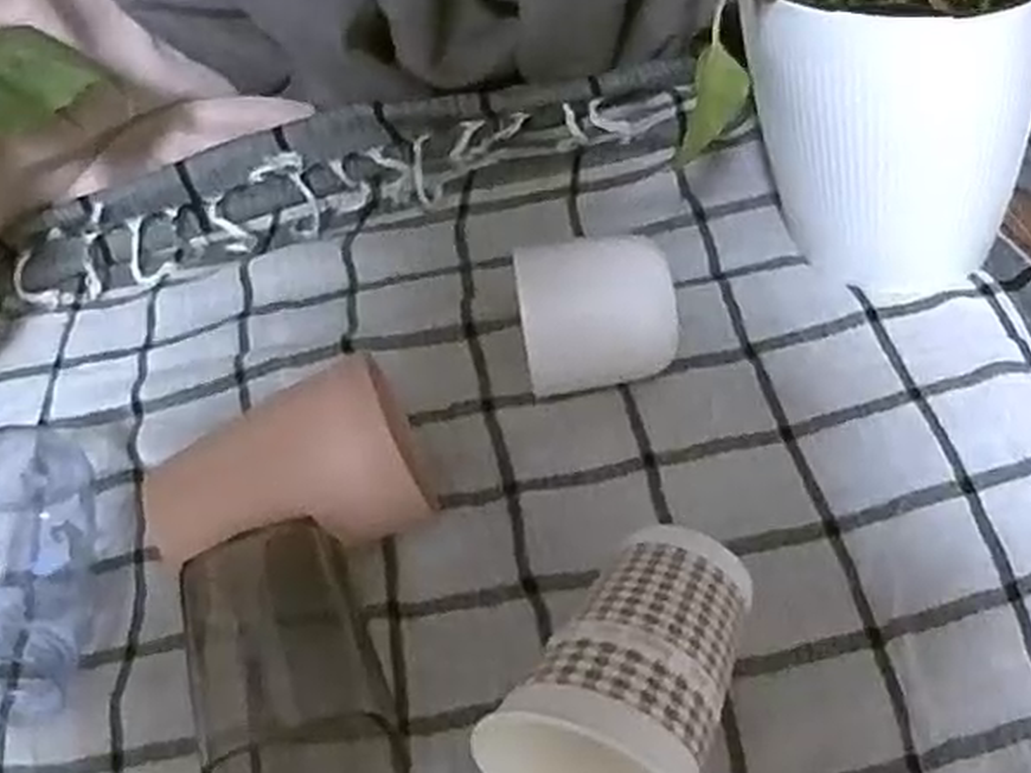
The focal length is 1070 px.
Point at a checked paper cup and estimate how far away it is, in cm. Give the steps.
Position in the image: (623, 689)
Edge pixels: (559, 627), (710, 751)
Apparent size = sqrt((710 - 559)^2 + (751 - 627)^2) = 195 px
Actual size ≈ 6.1 cm
Depth = focal length * actual size / apparent size = 1070 * 6.1 / 195 = 33.5 cm
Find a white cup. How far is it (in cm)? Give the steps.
Position in the image: (597, 312)
Edge pixels: (519, 324), (676, 301)
Apparent size = sqrt((676 - 519)^2 + (324 - 301)^2) = 159 px
Actual size ≈ 6.8 cm
Depth = focal length * actual size / apparent size = 1070 * 6.8 / 159 = 45.8 cm
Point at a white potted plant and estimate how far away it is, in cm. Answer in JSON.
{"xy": [900, 127], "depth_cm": 41.0}
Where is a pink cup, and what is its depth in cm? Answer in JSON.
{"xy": [294, 476], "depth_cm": 39.8}
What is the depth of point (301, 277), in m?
0.577
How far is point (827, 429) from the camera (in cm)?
44.8
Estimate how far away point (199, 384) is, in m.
0.533
